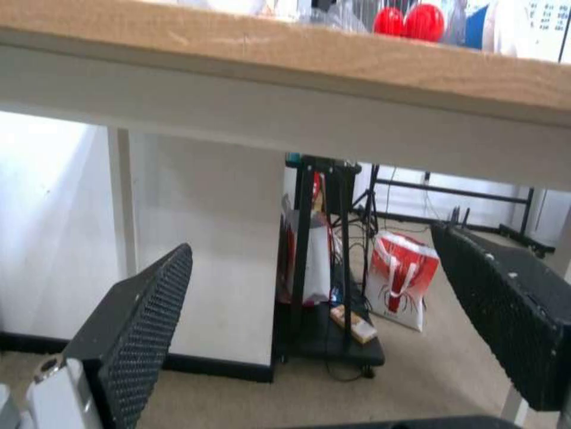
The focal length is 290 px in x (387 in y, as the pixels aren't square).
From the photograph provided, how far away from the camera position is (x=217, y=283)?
92.0 cm

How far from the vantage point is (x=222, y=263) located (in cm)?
90.5

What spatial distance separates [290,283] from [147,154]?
0.647 meters

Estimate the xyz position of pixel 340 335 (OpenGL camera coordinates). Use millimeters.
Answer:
(216, -336, -1126)

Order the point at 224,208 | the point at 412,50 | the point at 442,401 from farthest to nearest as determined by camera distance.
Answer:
the point at 442,401 → the point at 224,208 → the point at 412,50

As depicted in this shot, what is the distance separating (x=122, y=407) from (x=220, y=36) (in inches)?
6.17

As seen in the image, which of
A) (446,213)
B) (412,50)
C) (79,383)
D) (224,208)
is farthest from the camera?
(446,213)

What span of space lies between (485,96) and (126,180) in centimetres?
80.6

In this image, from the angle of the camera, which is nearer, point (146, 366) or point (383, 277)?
point (146, 366)

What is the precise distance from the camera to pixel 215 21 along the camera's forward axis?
17.3 cm

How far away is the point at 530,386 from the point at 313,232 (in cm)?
105.8

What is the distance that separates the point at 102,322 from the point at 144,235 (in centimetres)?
89.9

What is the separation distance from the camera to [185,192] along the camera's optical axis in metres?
0.858

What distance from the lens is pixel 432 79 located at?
0.175 m

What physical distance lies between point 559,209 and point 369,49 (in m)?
3.440

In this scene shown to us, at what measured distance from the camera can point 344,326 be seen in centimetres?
114.9

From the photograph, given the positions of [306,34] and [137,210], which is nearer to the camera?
[306,34]

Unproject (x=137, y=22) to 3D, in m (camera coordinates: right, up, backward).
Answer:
(-0.090, 0.090, -0.173)

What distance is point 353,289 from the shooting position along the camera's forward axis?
4.667 feet

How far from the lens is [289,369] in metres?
1.055

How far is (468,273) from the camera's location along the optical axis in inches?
3.67

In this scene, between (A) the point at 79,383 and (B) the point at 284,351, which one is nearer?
(A) the point at 79,383

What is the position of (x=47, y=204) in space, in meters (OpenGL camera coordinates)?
(-0.727, 0.036, -0.871)
